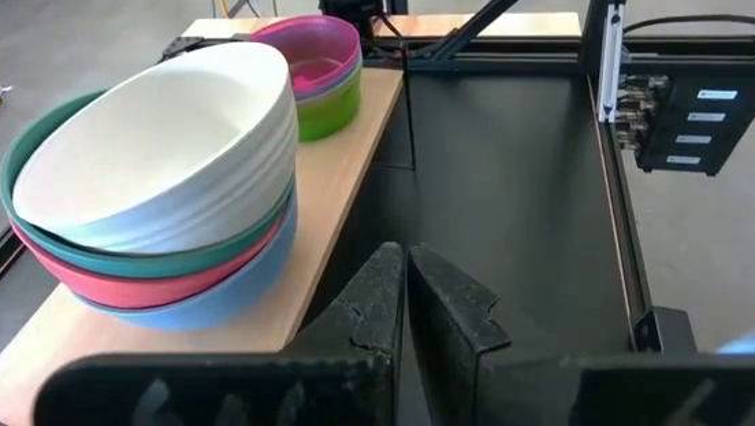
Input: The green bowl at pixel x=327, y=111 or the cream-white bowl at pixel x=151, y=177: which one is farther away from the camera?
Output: the green bowl
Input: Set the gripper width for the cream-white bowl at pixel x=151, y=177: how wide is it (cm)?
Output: 13.0 cm
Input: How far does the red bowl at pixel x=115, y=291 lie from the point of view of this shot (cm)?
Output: 20.5 cm
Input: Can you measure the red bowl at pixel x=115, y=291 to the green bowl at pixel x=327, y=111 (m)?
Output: 0.224 m
